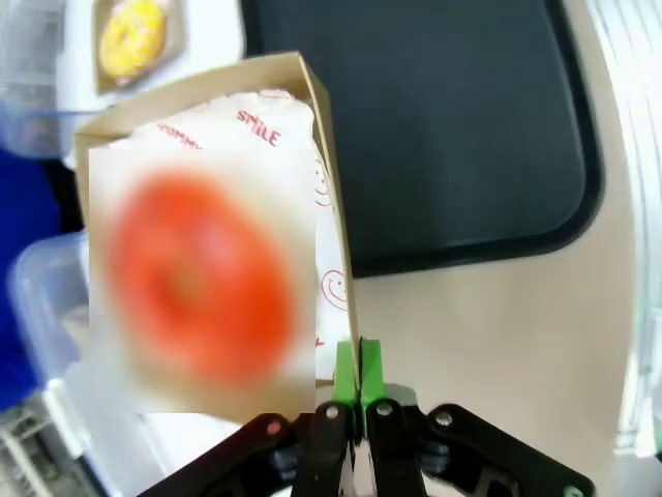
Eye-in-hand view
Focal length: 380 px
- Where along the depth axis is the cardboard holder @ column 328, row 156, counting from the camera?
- 0.121 meters.
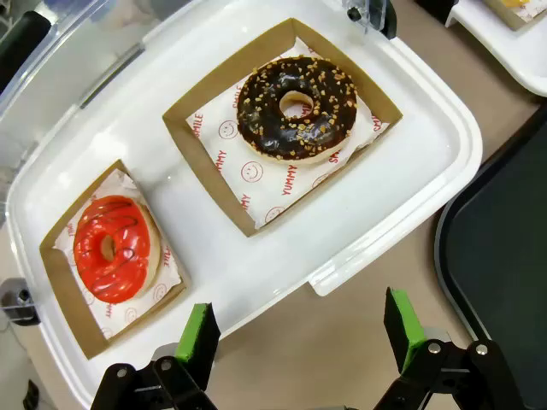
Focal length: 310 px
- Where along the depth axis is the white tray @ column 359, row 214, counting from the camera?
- 0.226 meters.
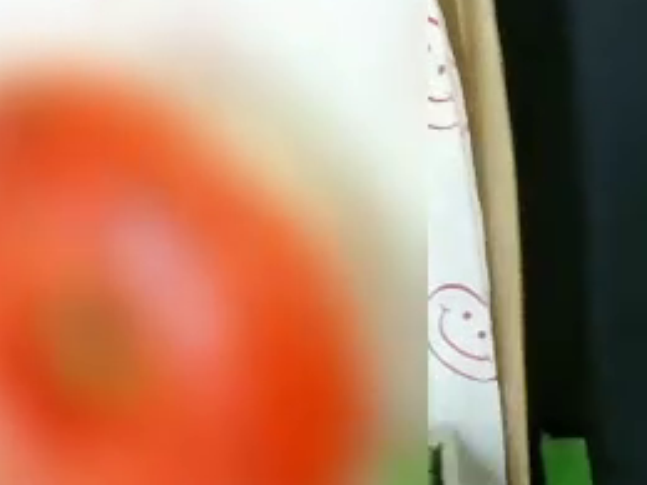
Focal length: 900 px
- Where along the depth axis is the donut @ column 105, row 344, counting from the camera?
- 0.140 meters.
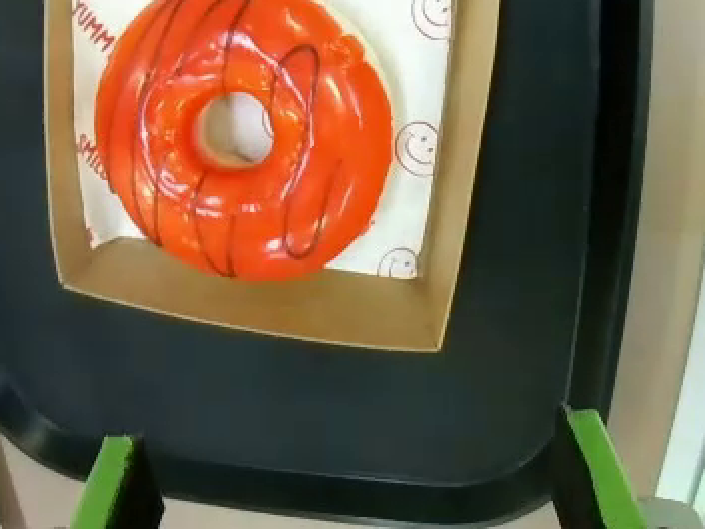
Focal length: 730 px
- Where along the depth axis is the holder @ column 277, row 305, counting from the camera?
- 0.238 meters.
